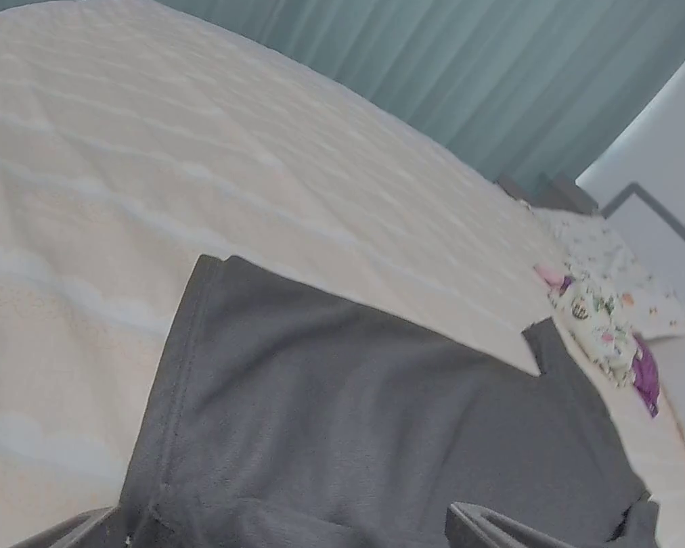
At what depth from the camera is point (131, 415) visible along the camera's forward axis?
0.393ft

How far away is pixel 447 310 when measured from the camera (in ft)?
1.15

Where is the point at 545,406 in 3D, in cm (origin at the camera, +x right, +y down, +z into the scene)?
(21.6, 12.8, 33.1)

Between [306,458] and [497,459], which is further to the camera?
[497,459]

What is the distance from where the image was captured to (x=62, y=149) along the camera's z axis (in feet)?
0.68

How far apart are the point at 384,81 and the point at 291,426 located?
158.6cm

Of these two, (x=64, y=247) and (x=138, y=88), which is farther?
(x=138, y=88)

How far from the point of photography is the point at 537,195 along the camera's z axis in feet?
6.01

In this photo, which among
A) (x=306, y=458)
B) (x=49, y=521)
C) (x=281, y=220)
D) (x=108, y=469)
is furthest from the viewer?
(x=281, y=220)

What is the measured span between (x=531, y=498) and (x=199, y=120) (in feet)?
1.52

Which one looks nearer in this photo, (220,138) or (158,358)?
(158,358)

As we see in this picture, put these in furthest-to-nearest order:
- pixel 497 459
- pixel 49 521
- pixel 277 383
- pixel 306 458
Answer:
pixel 497 459 → pixel 277 383 → pixel 306 458 → pixel 49 521

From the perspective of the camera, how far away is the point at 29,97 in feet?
0.77

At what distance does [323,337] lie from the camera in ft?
0.69

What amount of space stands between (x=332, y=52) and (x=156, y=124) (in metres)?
1.30

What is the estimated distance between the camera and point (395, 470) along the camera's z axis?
6.61 inches

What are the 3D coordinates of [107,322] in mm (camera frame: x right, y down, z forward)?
(-111, 20, 142)

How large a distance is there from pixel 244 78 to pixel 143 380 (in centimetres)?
60.7

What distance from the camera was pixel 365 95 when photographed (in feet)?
4.87

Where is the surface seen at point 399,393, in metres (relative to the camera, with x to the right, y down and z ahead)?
(0.037, 0.073, 0.212)

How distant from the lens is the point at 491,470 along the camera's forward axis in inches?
8.42

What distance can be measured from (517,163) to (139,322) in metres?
1.97

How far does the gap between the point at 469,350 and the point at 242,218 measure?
223 mm
